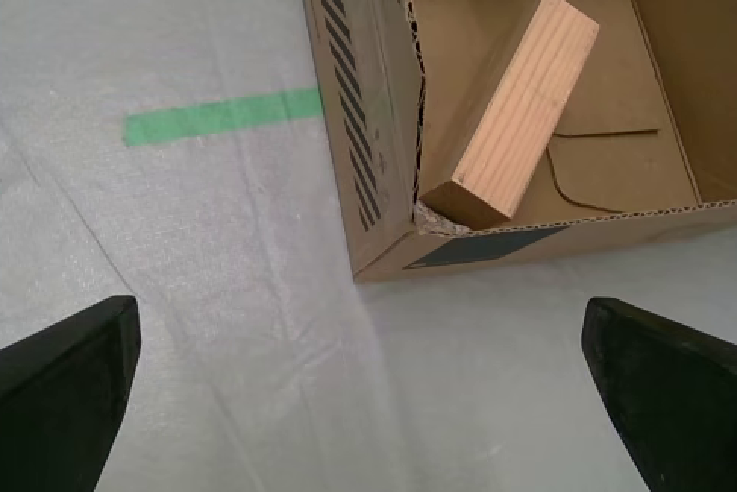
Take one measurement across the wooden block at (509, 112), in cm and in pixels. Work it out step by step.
True size: about 12.8 cm
Endpoints: (457, 222), (563, 0)
Size in the image = sqrt((563 - 457)^2 + (222 - 0)^2) = 246 px
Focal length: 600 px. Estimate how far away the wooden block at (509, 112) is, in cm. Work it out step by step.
Depth = focal length * true size / size in the image = 600 * 12.8 / 246 = 31.2 cm
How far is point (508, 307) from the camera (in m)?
0.331
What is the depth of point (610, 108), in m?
0.372
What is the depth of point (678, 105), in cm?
37.4
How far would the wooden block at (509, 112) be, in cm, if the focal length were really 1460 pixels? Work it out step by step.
Depth = focal length * true size / size in the image = 1460 * 12.8 / 246 = 76.0 cm
